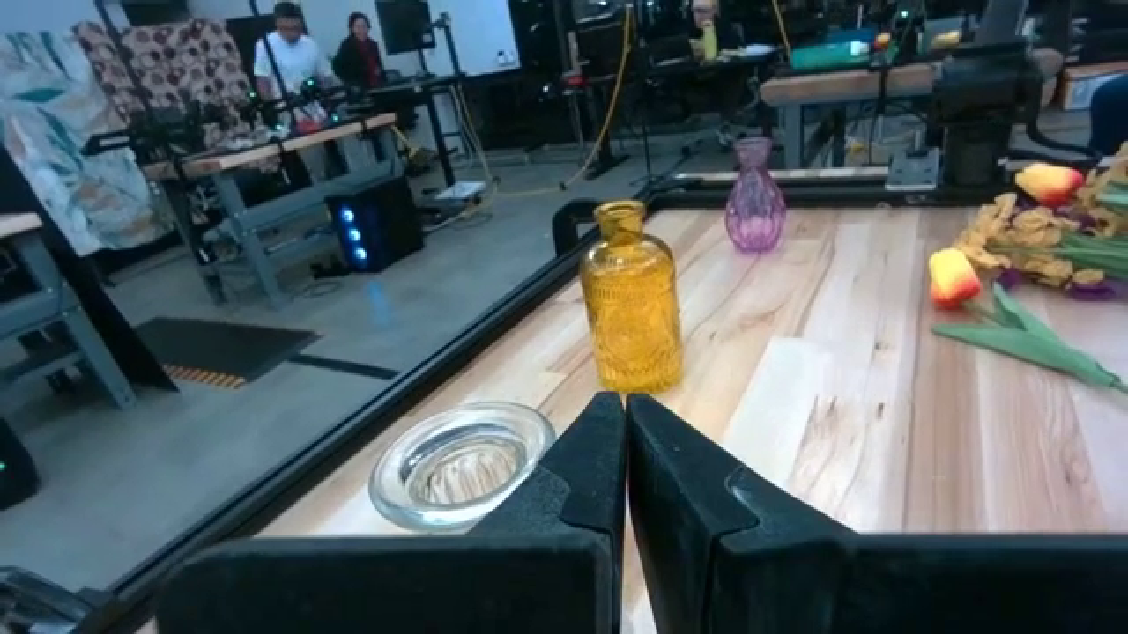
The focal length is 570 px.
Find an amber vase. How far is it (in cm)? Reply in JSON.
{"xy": [628, 279], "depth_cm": 36.5}
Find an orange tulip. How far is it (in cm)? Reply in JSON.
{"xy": [957, 287], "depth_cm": 42.2}
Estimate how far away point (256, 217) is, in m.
3.135
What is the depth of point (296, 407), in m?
2.235
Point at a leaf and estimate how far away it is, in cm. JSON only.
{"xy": [1047, 353], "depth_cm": 35.9}
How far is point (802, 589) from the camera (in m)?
0.041
